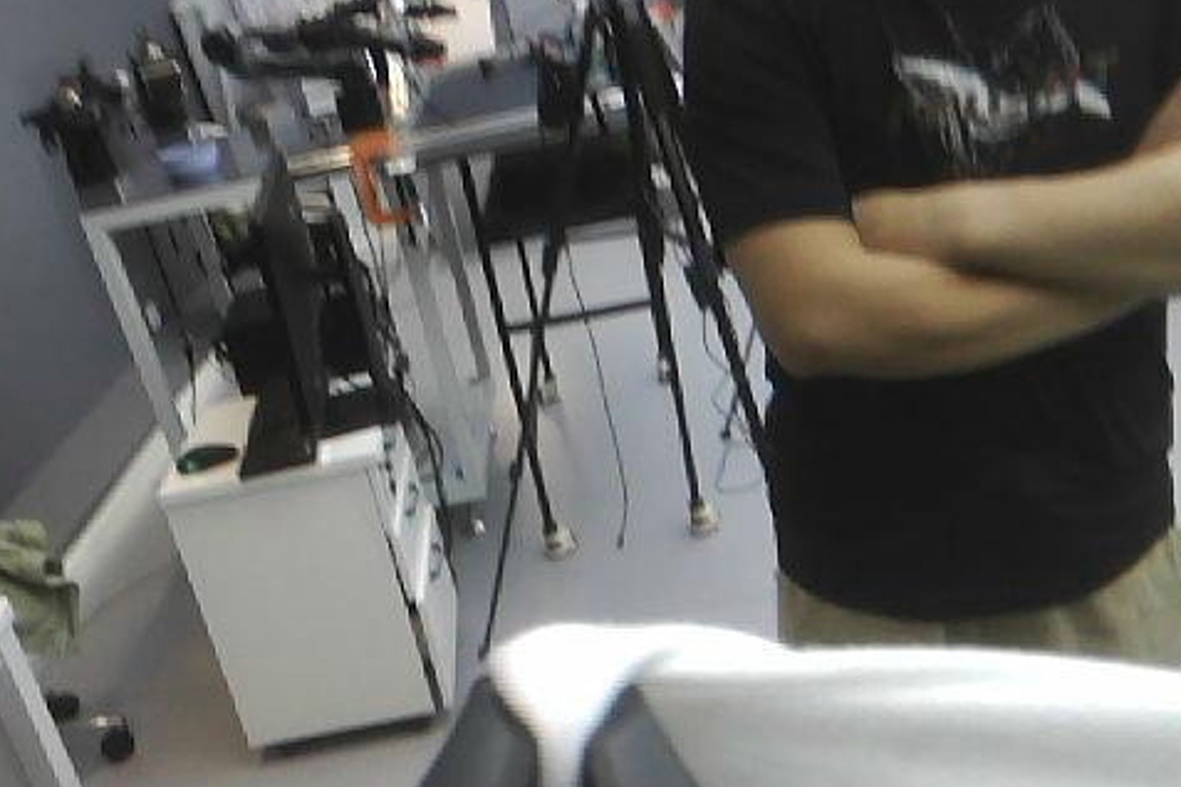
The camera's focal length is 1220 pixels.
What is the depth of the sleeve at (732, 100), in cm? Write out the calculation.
Actual span ≈ 8.5 cm
Edge pixels: (687, 112), (812, 81)
Apparent span = sqrt((812 - 687)^2 + (112 - 81)^2) = 129 px
Distance = focal length * actual span / apparent span = 1220 * 8.5 / 129 = 80.4 cm
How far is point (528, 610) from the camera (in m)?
2.70
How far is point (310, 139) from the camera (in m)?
2.67
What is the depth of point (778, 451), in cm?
101.0
